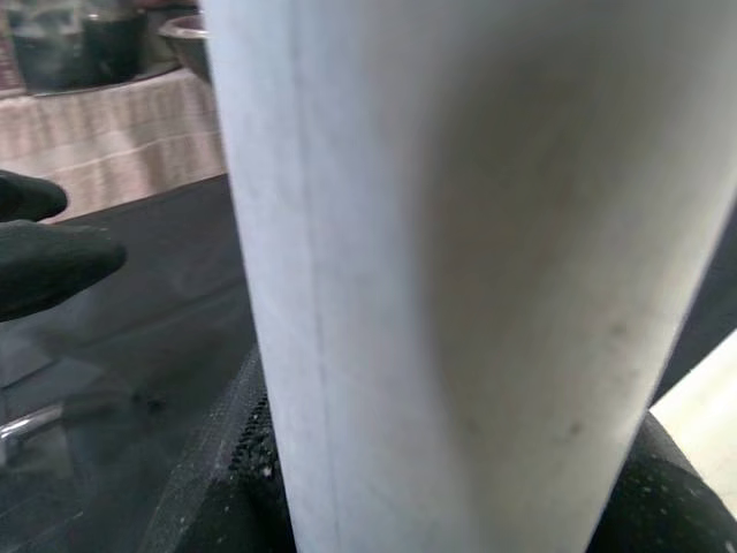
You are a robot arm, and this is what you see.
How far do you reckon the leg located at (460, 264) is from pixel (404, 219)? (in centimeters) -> 0.7 cm
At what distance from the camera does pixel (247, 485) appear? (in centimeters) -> 6.2 cm
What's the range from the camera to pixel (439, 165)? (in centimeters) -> 4.4 cm
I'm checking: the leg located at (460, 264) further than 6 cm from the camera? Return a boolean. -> false
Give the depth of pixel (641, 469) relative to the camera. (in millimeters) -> 63 mm
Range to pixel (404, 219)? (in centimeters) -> 4.7 cm
